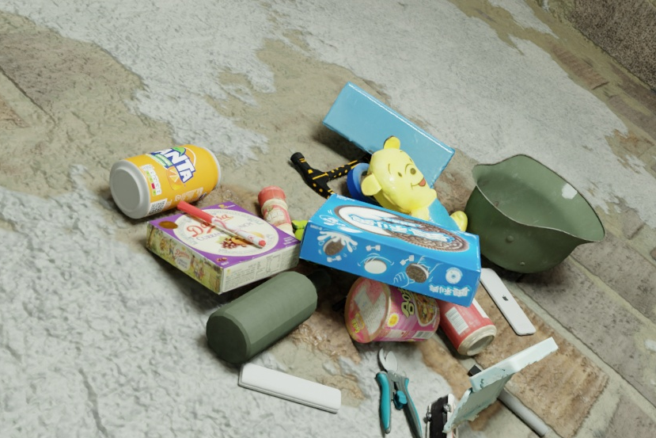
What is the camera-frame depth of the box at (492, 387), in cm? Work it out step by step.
Edge pixels: (443, 430), (553, 338)
Real size across the view ≈ 18.6 cm
Size in the image = √((553 − 443)² + (430 − 338)²) = 143 px
Focal length ≈ 730 px
Depth = focal length × real size ÷ size in the image = 730 × 18.6 ÷ 143 = 95.0 cm
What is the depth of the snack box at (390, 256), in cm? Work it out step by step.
Edge pixels: (307, 224), (479, 274)
Real size across the view ≈ 25.3 cm
Size in the image = √((479 − 307)² + (274 − 224)²) = 179 px
Depth = focal length × real size ÷ size in the image = 730 × 25.3 ÷ 179 = 103.2 cm
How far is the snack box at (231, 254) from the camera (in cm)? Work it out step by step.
Edge pixels: (147, 224), (298, 261)
Real size across the view ≈ 20.4 cm
Size in the image = √((298 − 147)² + (261 − 224)²) = 155 px
Depth = focal length × real size ÷ size in the image = 730 × 20.4 ÷ 155 = 96.1 cm
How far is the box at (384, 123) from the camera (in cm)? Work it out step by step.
Edge pixels: (334, 100), (443, 171)
Real size across the view ≈ 23.8 cm
Size in the image = √((443 − 334)² + (171 − 100)²) = 130 px
Depth = focal length × real size ÷ size in the image = 730 × 23.8 ÷ 130 = 133.6 cm
